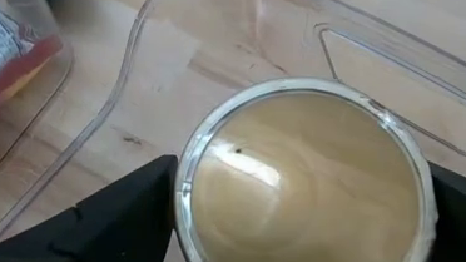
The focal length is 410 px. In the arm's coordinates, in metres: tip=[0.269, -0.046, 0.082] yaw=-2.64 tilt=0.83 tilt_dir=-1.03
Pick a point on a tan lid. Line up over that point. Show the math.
Tan lid: at (302, 191)
Where the gripper would land: (297, 175)
Error right in the picture ≈ -0.001 m
Error up in the picture ≈ -0.011 m
Picture right, in the arm's axes = (cos(yaw), sin(yaw)) = (cos(-2.64), sin(-2.64)) = (-0.877, -0.481)
Picture up, in the arm's axes = (-sin(yaw), cos(yaw)) = (0.481, -0.877)
Move = error right × picture right + error up × picture up = -0.001 × (-0.877, -0.481) + (-0.011) × (0.481, -0.877) = (-0.004, 0.010) m
New position = tip + move = (0.269, -0.046) + (-0.004, 0.010) = (0.265, -0.036) m
Distance to move = √((-0.004)² + 0.010²) = 0.011 m
Lined up already (within 0.02 m)? 0.011 < 0.02, so yes
